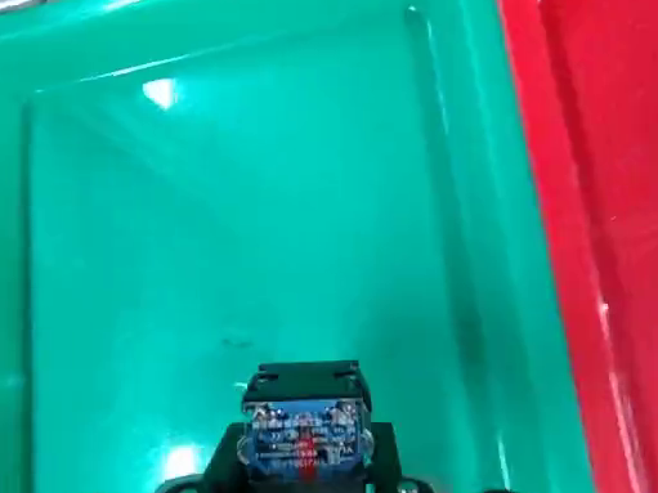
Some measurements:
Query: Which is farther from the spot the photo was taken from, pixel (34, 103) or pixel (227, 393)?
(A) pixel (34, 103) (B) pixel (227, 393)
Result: (A)
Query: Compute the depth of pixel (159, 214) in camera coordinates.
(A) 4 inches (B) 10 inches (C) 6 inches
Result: (B)
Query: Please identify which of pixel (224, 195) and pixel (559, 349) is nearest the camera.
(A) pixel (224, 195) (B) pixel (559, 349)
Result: (B)
